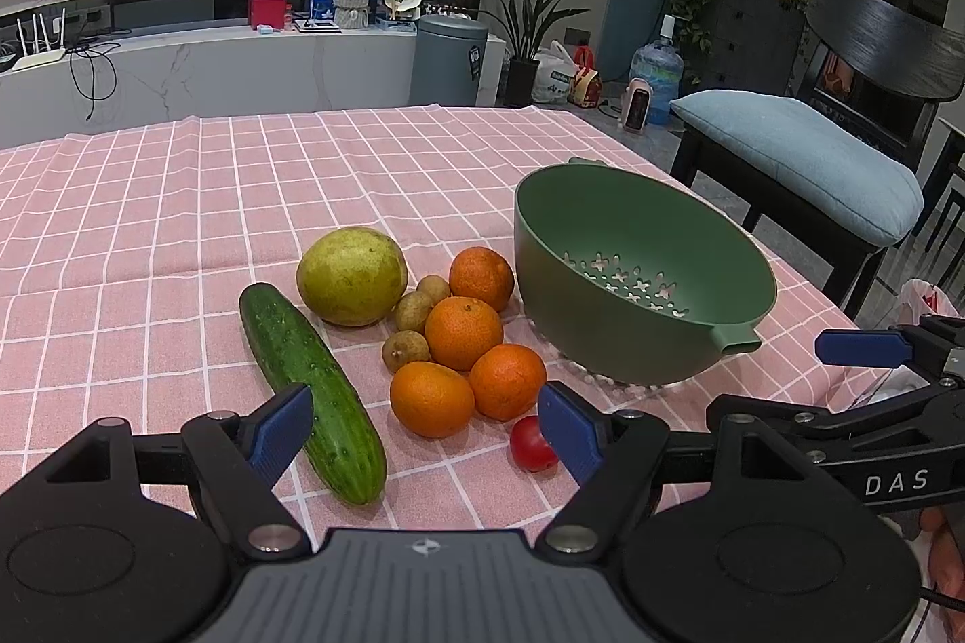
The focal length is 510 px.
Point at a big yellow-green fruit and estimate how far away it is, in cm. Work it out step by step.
Position in the image: (352, 276)
Edge pixels: (296, 277), (408, 277)
Apparent span = 408 − 296 = 112 px
Real span ≈ 6.9 cm
Depth = focal length × real span / apparent span = 510 × 6.9 / 112 = 31.4 cm
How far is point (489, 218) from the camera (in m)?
0.465
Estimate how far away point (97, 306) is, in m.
0.302
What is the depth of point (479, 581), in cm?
5.3
